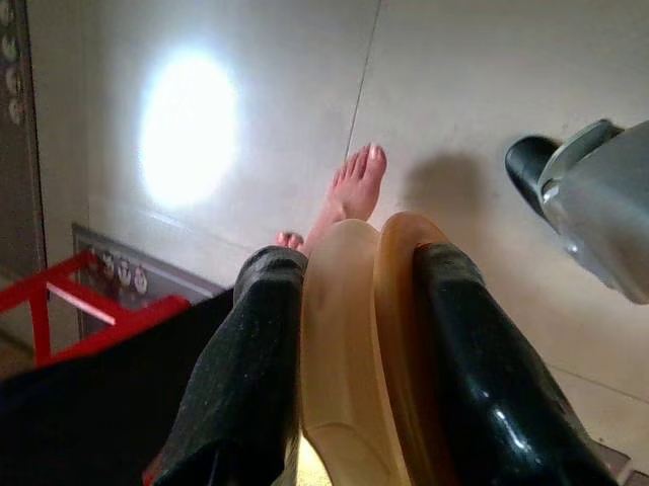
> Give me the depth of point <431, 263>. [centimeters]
Estimated at 8.3 centimeters.
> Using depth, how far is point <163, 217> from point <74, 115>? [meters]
0.317 meters
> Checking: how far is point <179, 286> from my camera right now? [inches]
Point <179, 286> sits about 34.9 inches away.
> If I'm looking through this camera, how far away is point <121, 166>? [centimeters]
About 87.8 centimeters from the camera.
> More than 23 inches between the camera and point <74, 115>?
Yes
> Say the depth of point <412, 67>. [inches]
It's roughly 23.1 inches from the lens.
